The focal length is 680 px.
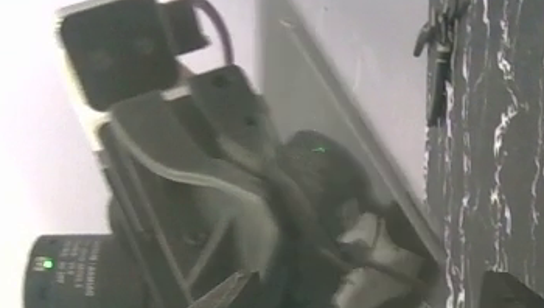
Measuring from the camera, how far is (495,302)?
120 millimetres

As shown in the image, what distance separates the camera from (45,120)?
879 mm

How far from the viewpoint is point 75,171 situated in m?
0.879

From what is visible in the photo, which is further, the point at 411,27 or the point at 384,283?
the point at 411,27

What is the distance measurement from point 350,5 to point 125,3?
24.78 inches

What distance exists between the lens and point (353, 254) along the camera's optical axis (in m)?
0.189

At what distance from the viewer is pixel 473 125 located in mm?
659

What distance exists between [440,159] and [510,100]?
218 mm

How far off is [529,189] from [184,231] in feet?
1.175

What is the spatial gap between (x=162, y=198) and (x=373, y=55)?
669 millimetres

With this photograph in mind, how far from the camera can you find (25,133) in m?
0.878

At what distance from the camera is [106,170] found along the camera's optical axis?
0.272 metres

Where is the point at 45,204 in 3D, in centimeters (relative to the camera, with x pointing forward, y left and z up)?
(87.8, 27.2, -6.4)

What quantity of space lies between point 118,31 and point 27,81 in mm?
631

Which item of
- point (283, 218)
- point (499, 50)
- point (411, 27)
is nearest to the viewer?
point (283, 218)

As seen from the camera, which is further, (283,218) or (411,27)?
(411,27)

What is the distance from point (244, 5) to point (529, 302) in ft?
2.647

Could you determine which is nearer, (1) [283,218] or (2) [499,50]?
(1) [283,218]

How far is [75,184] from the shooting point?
2.882ft

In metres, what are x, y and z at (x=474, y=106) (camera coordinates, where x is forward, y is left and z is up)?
(0.653, -0.203, 0.047)

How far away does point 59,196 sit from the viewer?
0.879m

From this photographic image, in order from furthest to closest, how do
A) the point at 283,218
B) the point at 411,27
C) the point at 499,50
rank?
the point at 411,27, the point at 499,50, the point at 283,218

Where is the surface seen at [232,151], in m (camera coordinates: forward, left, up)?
(0.231, 0.012, 0.000)
